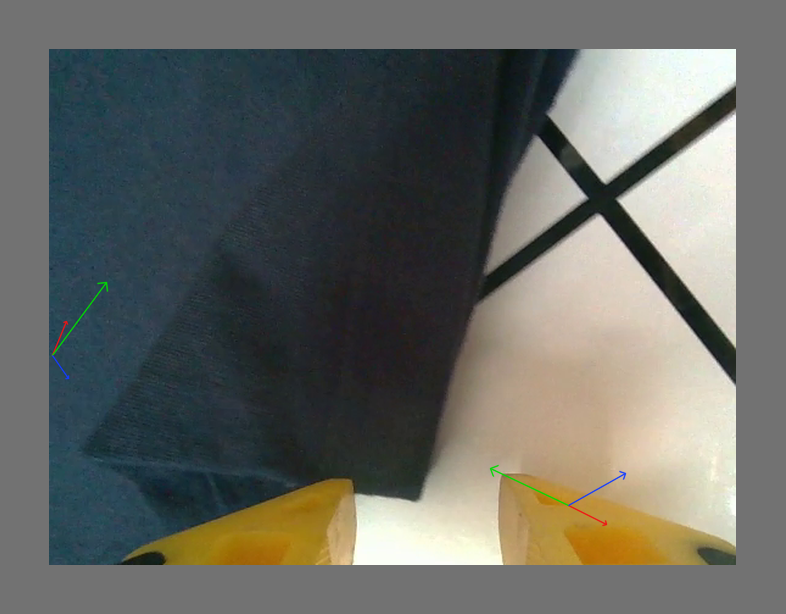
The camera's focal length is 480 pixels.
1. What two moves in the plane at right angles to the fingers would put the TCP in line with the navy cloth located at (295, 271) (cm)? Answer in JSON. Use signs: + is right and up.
{"right_cm": -3.1, "up_cm": 3.2}
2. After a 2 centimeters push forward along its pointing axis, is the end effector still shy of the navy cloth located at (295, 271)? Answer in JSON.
{"estimate": true}
